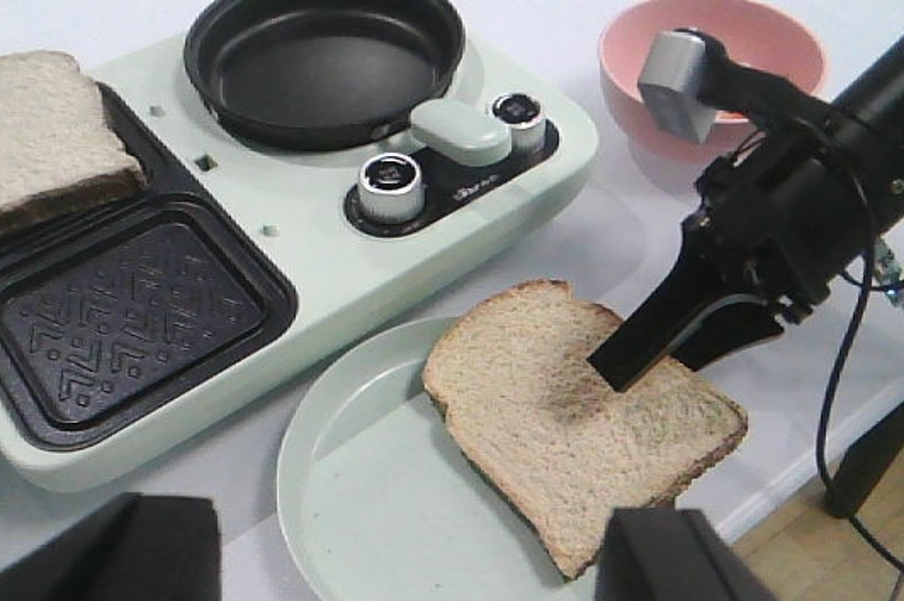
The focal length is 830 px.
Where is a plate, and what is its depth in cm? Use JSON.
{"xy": [403, 539], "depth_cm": 38.6}
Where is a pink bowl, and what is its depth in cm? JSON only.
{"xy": [762, 38], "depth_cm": 54.1}
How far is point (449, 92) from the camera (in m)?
0.490
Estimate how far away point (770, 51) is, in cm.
54.0
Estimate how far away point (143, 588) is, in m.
0.092
